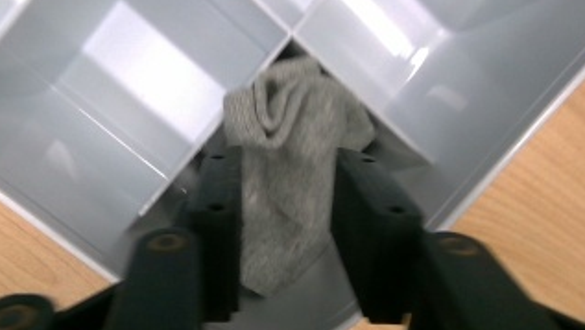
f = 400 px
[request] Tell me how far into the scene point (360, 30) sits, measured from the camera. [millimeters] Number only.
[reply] 176
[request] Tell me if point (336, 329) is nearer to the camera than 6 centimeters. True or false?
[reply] false
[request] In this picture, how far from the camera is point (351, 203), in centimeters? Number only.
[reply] 9
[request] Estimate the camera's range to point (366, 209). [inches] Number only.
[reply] 3
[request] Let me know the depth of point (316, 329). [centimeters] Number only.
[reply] 11
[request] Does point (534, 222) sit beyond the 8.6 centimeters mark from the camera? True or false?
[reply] true
